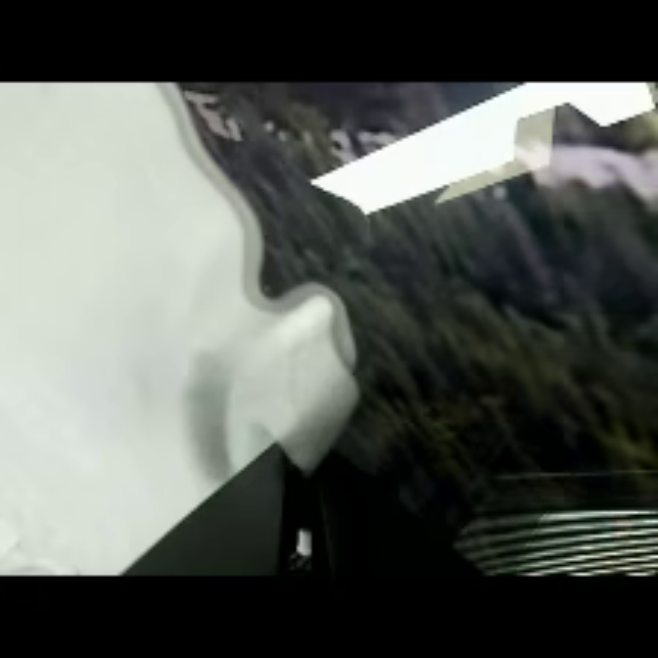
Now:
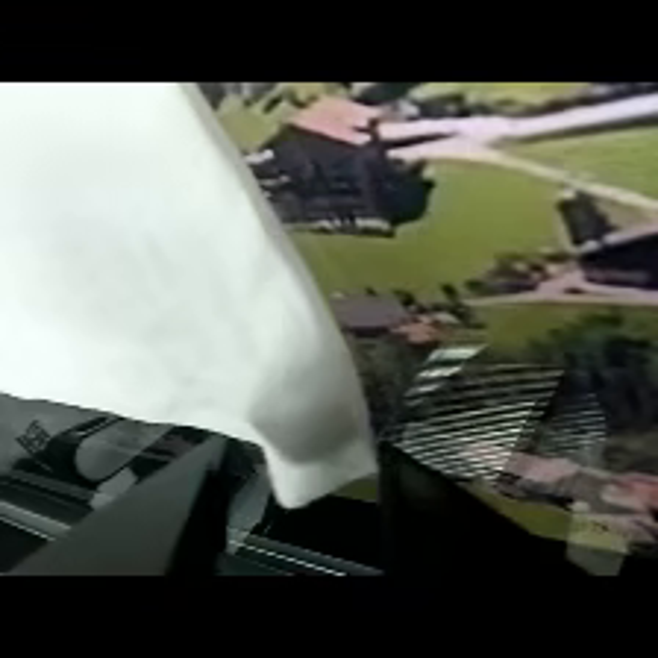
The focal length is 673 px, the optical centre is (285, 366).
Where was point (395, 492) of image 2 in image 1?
on the gripper
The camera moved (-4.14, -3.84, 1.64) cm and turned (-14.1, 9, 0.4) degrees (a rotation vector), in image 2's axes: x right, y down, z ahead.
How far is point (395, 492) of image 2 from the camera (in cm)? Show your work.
Same point in image 1: it moves with the camera, so can't triangulate
Depth ≈ 15.0 cm
